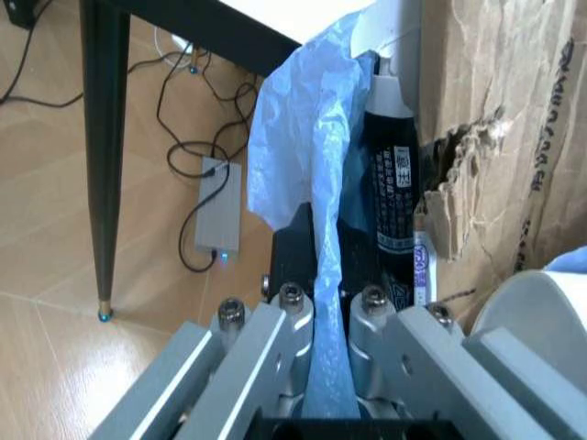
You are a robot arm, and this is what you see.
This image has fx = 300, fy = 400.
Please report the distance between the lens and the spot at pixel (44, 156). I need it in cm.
About 84.7cm
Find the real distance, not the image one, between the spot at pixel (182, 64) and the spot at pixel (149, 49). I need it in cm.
About 12.5cm
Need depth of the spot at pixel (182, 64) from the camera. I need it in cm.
About 114.9cm
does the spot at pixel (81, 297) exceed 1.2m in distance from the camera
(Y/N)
N
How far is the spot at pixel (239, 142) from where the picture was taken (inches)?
About 43.9in
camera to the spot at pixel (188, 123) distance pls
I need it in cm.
About 106.4cm
